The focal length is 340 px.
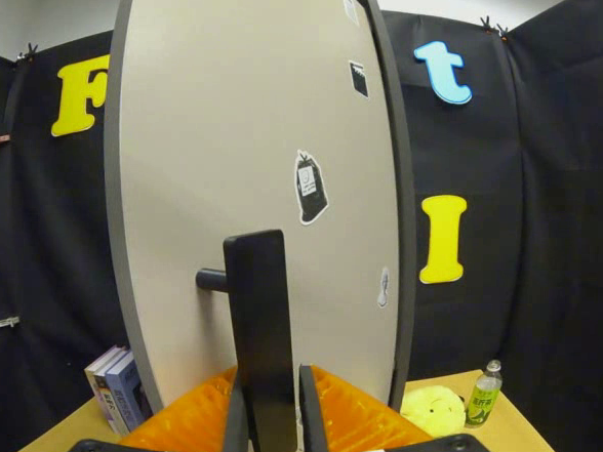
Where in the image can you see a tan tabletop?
(527, 448)

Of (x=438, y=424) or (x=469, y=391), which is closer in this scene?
(x=438, y=424)

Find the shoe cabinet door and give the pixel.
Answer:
[249, 101]

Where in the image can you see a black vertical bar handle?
[258,306]

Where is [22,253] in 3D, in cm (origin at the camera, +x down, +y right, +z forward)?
(10.4, -90.5, 81.4)

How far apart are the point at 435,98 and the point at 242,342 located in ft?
3.481

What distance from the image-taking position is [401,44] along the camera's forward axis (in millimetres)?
913

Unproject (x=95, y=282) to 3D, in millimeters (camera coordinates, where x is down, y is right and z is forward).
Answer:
(194, -607, 853)

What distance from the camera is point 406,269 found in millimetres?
397

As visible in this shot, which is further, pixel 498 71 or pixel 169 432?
pixel 498 71

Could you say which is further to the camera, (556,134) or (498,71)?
(498,71)

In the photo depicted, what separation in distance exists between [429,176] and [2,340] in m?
1.487

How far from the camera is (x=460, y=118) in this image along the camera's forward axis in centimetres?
94.0

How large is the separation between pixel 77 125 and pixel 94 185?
237mm

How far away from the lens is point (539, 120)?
855 millimetres

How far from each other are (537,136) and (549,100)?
15.1cm

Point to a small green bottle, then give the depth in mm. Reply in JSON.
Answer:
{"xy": [484, 394], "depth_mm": 546}

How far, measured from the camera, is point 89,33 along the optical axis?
2.688 feet

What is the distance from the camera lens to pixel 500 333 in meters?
1.013

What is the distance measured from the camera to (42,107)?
80.9 cm

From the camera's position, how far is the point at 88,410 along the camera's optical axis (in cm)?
62.9
